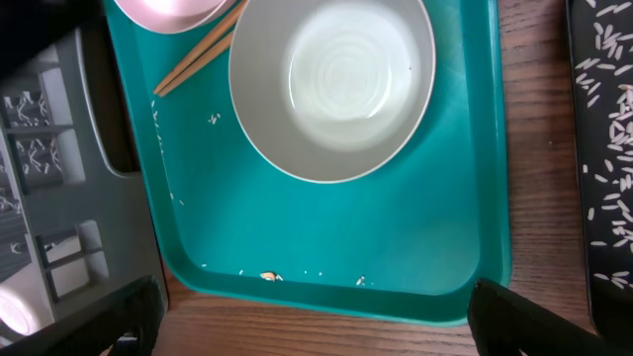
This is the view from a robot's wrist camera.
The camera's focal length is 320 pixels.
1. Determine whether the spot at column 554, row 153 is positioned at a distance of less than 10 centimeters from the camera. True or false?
False
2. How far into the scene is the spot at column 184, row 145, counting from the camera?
Roughly 29.4 centimeters.
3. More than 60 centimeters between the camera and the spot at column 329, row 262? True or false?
False
